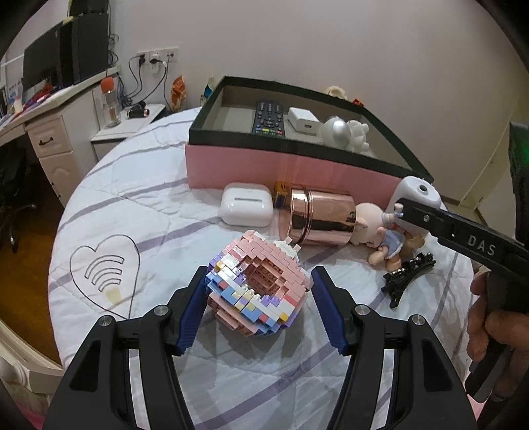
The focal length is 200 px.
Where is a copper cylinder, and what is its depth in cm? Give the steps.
Pixel: (313, 217)
Edge pixels: (314, 243), (320, 191)
Apparent span = sqrt((320 - 314)^2 + (243 - 191)^2) = 52 px
Actual span: about 3.9 cm
Depth = focal length * actual span / apparent span = 200 * 3.9 / 52 = 15.0 cm
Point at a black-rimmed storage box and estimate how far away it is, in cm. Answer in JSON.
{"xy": [223, 151], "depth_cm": 15.8}
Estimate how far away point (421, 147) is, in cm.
124.4
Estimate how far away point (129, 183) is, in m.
0.169
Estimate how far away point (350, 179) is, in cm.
18.2
